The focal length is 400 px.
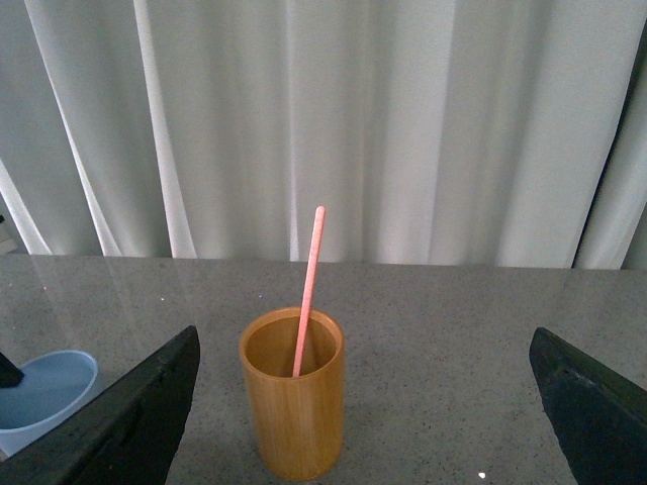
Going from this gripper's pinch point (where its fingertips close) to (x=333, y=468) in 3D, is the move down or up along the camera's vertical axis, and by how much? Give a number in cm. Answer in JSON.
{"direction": "down", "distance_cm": 17.4}

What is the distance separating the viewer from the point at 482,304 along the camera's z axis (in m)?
0.56

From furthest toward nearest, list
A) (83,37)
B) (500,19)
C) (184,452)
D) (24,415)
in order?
(83,37), (500,19), (184,452), (24,415)

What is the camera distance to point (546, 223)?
603 millimetres

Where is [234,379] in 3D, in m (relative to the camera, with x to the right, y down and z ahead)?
(-0.101, 0.148, 0.450)

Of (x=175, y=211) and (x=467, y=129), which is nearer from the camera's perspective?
(x=467, y=129)

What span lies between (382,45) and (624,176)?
0.38 m

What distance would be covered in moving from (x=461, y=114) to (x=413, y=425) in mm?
387

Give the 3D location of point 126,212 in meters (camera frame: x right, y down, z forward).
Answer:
(-0.315, -0.056, 0.640)

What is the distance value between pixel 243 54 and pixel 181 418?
53.3 cm

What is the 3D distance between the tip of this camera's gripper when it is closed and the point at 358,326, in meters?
0.44

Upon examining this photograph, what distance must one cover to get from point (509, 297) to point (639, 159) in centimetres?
24.8

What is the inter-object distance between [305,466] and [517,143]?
1.589ft

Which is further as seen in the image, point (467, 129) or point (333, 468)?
point (467, 129)

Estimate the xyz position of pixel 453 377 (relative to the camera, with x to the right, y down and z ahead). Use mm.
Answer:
(145, 145, 448)

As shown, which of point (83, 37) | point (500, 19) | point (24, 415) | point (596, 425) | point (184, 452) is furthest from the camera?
point (83, 37)

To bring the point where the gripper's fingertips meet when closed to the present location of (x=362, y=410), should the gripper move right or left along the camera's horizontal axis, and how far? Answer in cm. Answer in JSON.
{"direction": "right", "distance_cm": 3.2}

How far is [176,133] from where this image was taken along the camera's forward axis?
0.55 m

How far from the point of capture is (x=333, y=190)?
0.60 metres

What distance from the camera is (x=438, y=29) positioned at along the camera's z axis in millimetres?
473

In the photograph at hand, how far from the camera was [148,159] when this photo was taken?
620 millimetres

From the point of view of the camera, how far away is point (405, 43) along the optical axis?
0.49 m

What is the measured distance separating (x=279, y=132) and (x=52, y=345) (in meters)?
0.41

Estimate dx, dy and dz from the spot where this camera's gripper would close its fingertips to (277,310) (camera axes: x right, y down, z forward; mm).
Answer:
(-48, 32, 247)

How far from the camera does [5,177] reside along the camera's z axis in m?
0.61

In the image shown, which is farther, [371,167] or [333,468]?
[371,167]

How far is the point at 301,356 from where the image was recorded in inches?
13.53
